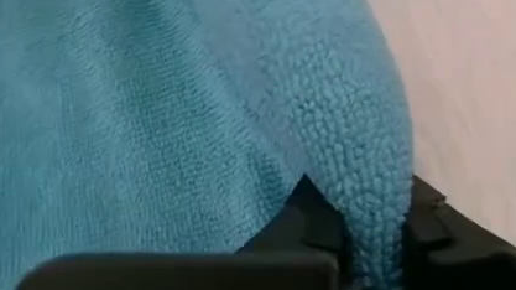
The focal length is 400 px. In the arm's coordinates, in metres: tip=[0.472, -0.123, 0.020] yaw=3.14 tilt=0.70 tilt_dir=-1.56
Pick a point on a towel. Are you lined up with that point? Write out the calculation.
Towel: pixel (369, 227)
Going straight down, the gripper lands at: (353, 176)
Error right in the picture ≈ 0.000 m
Error up in the picture ≈ -0.016 m
Picture right, in the arm's axes = (cos(yaw), sin(yaw)) = (cos(3.14), sin(3.14)) = (-1.000, 0.002)
Picture up, in the arm's axes = (-sin(yaw), cos(yaw)) = (-0.002, -1.000)
Move = error right · picture right + error up · picture up = 0.000 · (-1.000, 0.002) + (-0.016) · (-0.002, -1.000) = (0.000, 0.016) m
New position = tip + move = (0.472, -0.123) + (0.000, 0.016) = (0.472, -0.107) m
Distance to move = √(0.000² + 0.016²) = 0.016 m
Lined up (within 0.02 m)? 0.016 < 0.02, so yes
